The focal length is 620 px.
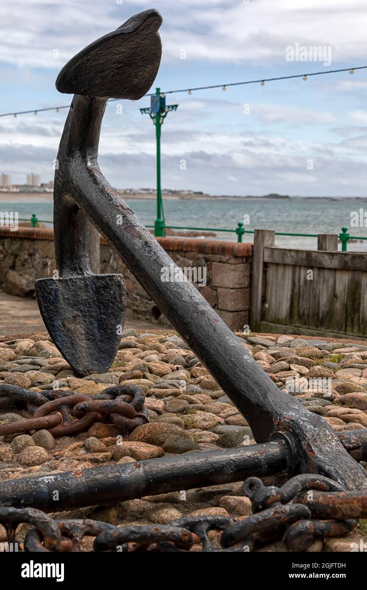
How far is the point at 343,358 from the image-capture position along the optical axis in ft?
12.4

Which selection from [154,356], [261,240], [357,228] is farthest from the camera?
[357,228]

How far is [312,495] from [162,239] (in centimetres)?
627

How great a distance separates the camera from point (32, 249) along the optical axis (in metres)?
9.29

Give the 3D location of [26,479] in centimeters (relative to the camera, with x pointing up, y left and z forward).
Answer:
(-48, 41, 162)

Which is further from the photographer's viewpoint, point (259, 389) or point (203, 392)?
point (203, 392)

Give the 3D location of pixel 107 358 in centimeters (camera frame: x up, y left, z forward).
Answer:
(-33, 40, 326)

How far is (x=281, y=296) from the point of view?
6375 mm

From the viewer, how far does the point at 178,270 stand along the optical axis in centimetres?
232

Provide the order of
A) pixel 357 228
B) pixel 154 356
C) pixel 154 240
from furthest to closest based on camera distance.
pixel 357 228 → pixel 154 356 → pixel 154 240

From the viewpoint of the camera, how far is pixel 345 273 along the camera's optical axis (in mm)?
5754

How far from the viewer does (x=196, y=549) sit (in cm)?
158

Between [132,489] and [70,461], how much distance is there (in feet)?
2.09

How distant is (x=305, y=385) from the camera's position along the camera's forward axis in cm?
316

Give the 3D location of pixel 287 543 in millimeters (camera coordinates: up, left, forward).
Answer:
(-585, -245, 1469)

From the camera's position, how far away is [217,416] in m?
2.72

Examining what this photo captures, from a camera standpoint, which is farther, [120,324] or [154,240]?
[120,324]

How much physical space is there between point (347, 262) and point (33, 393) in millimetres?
3809

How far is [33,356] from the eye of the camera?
3969mm

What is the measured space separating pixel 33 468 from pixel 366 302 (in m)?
4.15

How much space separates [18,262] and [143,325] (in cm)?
301

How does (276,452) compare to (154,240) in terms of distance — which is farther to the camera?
(154,240)

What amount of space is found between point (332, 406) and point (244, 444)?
63 centimetres
